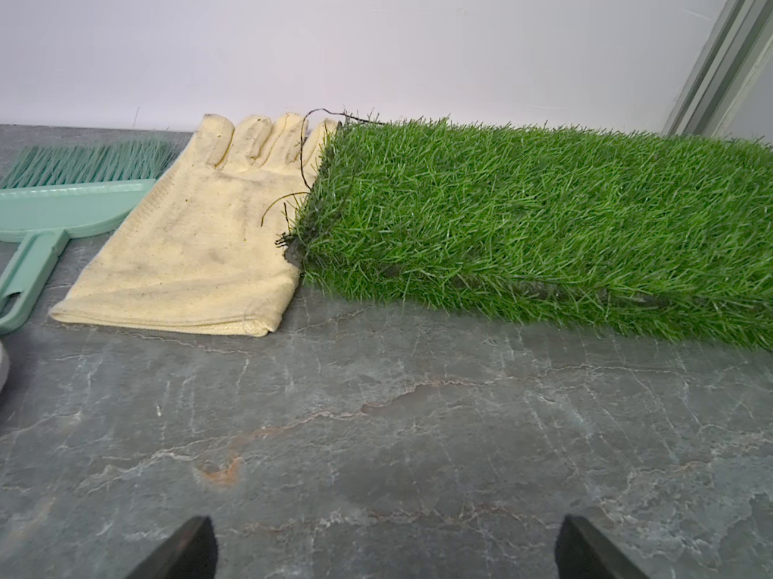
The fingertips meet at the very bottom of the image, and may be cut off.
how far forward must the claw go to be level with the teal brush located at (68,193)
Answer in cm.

27

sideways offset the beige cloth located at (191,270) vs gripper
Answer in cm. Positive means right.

-12

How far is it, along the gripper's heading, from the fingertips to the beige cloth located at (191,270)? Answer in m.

0.18

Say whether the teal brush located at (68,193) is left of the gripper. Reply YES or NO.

YES

